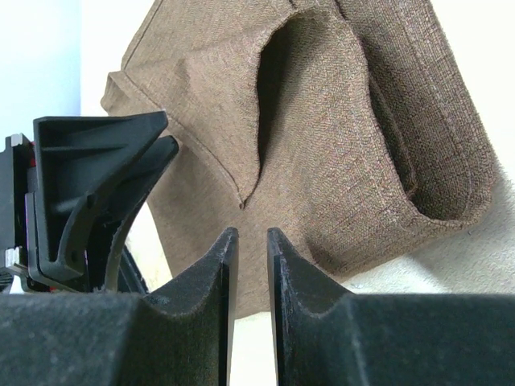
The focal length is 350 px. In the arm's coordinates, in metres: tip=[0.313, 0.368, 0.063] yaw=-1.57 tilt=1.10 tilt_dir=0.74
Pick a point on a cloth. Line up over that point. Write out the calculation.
Cloth: at (310, 92)
Going straight down, the gripper lands at: (300, 224)
Offset right in the picture ≈ 0.005 m
Offset up in the picture ≈ 0.060 m
Picture right, in the arm's axes = (cos(yaw), sin(yaw)) = (cos(-1.57), sin(-1.57)) = (0.001, -1.000)
Picture up, in the arm's axes = (-sin(yaw), cos(yaw)) = (1.000, 0.001)
Move = offset right × picture right + offset up × picture up = 0.005 × (0.001, -1.000) + 0.060 × (1.000, 0.001) = (0.060, -0.005) m
Target = tip + move = (0.313, 0.368) + (0.060, -0.005) = (0.373, 0.363) m
Length of the move = √(0.060² + (-0.005)²) = 0.060 m
Lined up already (within 0.02 m)? 0.060 ≥ 0.02, so no
